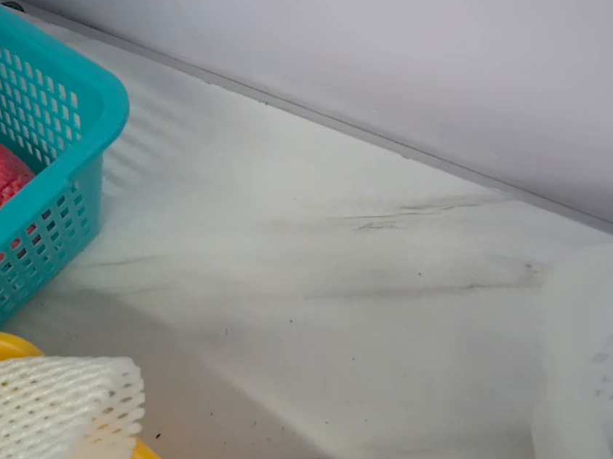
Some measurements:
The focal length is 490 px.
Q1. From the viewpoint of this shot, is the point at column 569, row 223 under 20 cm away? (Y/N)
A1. N

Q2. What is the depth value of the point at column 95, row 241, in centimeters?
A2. 32.1 cm

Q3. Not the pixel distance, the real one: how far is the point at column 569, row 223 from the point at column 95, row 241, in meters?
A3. 0.324 m

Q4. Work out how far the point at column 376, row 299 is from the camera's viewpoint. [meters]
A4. 0.321 m

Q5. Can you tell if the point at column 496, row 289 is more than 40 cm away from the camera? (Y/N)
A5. N

